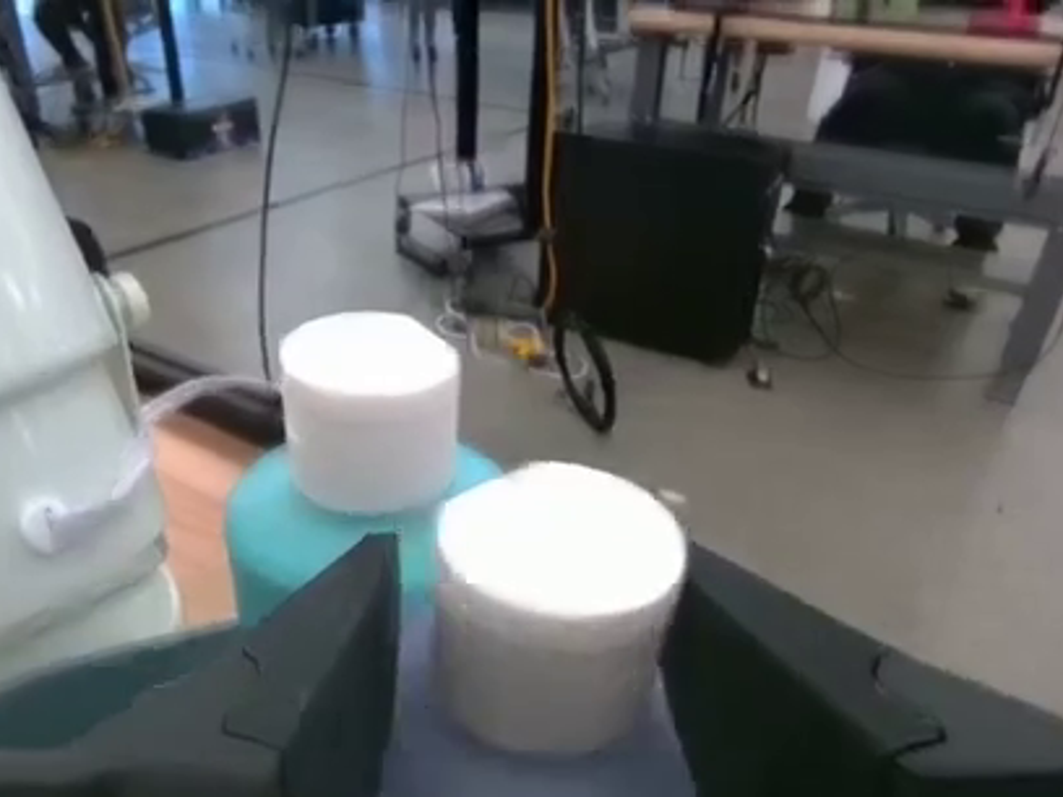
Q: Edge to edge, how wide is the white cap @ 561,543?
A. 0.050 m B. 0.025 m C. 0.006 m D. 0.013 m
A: B
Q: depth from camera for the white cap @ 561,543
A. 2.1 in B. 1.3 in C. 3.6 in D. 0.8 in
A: C
